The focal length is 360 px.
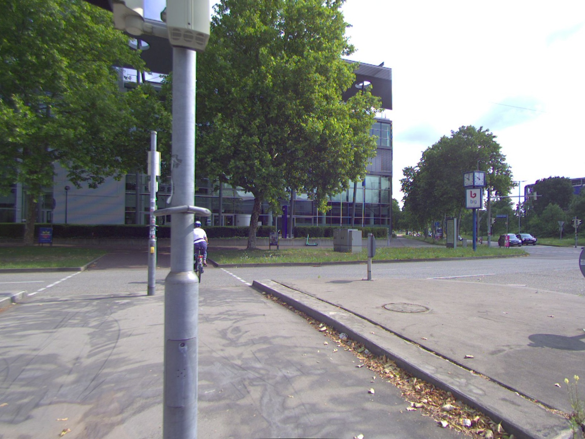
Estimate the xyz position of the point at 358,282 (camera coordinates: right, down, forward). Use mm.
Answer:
(1702, 1574, 9237)

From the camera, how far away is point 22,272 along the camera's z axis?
1319 cm

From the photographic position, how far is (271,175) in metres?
19.4

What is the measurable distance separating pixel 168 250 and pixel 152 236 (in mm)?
7072

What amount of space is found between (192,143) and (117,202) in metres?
23.7

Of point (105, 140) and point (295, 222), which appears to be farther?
point (295, 222)

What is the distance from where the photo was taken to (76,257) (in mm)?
17254

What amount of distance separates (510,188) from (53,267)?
5049cm

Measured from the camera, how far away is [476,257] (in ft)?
66.0

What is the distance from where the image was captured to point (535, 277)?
36.9ft

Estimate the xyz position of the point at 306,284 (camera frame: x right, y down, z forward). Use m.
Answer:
(0.35, 1.59, 9.15)

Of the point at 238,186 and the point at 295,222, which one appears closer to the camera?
the point at 295,222

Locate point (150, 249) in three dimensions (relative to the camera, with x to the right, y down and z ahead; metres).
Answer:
(-8.91, 1.79, 22.78)

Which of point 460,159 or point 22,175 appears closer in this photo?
point 22,175

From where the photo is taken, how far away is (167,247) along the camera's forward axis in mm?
24197

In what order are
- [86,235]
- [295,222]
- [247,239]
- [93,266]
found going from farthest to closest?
[295,222] > [247,239] > [86,235] > [93,266]

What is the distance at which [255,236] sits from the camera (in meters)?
31.3

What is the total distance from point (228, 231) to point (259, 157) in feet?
27.4

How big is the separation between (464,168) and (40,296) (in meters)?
50.4

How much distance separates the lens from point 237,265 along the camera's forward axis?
1099 cm

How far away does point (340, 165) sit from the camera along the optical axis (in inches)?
787

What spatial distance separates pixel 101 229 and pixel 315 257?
1819 centimetres

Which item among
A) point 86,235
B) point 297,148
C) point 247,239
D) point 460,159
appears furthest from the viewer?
point 460,159
